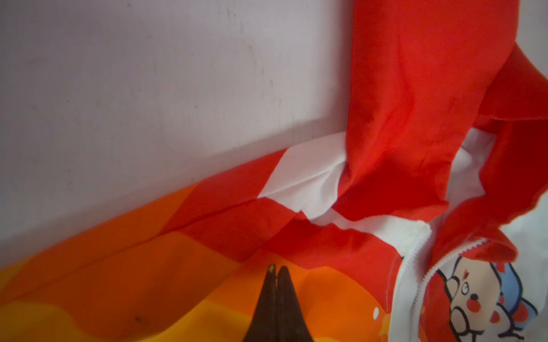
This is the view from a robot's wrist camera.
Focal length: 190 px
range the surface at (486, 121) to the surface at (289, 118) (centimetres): 18
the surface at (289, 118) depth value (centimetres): 12
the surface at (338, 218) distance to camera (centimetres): 13
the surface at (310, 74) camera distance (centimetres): 12
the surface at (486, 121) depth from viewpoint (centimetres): 17
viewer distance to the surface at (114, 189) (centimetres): 9
